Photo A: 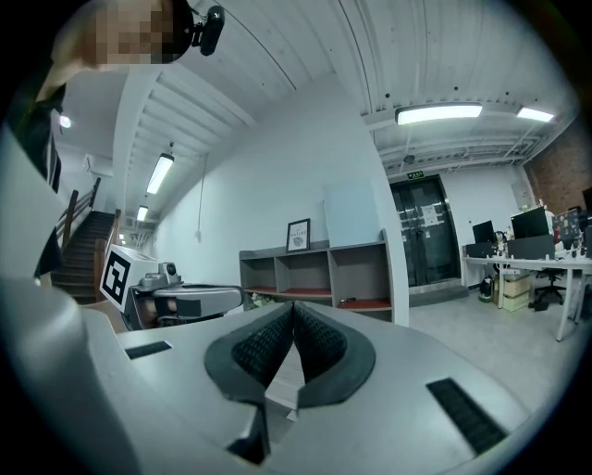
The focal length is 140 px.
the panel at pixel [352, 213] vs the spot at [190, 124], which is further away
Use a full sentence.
Ranking the panel at pixel [352, 213] and the spot at [190, 124] by depth, the farther comes out as the spot at [190, 124].
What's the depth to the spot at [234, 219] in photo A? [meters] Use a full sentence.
The distance between the camera and the spot at [234, 219] in photo A comes out to 1.20 meters.
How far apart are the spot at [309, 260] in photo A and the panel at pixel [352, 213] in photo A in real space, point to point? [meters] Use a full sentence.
distance from the spot at [309, 260] in photo A to the panel at pixel [352, 213] in photo A is roughly 0.36 meters
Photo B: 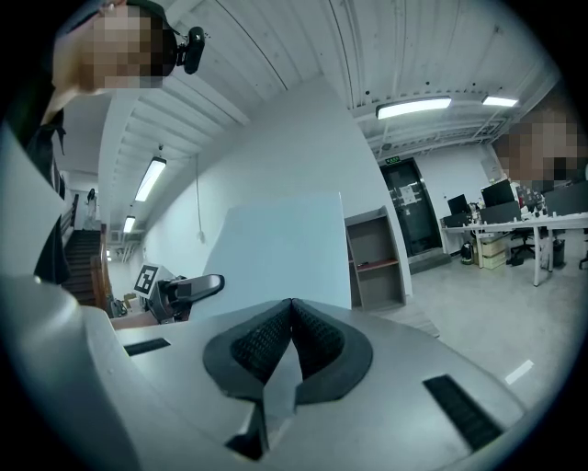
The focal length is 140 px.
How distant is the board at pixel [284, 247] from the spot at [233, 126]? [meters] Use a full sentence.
Taking depth into account, the spot at [233, 126] and the board at pixel [284, 247] are 1.97 meters apart.
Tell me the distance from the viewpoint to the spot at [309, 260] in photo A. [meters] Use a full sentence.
Looking through the camera, the spot at [309, 260] in photo A is about 0.81 meters away.
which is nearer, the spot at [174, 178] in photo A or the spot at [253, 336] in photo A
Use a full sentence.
Of the spot at [174, 178] in photo A and the spot at [253, 336] in photo A, the one in front from the camera's view is the spot at [253, 336] in photo A.
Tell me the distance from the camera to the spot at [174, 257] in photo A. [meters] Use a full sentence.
The distance between the camera and the spot at [174, 257] in photo A comes out to 2.00 meters.
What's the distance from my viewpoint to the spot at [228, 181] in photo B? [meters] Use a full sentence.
Relative to the camera, the spot at [228, 181] in photo B sits at a depth of 1.39 meters.
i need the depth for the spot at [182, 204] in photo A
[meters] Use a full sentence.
The z-distance from the camera to the spot at [182, 204] in photo A is 2.03 meters.
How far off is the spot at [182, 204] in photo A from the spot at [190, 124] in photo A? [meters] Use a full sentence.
The vector from the spot at [190, 124] in photo A to the spot at [182, 204] in photo A has a length of 1.37 meters.
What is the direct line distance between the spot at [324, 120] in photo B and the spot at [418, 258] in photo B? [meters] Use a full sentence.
A string stretched from the spot at [324, 120] in photo B to the spot at [418, 258] in photo B would measure 3.60 meters.
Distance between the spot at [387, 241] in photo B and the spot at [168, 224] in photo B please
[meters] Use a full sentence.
The segment joining the spot at [387, 241] in photo B and the spot at [168, 224] in photo B has a length of 3.19 meters.
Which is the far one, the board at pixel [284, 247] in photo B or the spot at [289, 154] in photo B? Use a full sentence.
Comparing the board at pixel [284, 247] in photo B with the spot at [289, 154] in photo B, the object at greater depth is the spot at [289, 154] in photo B.
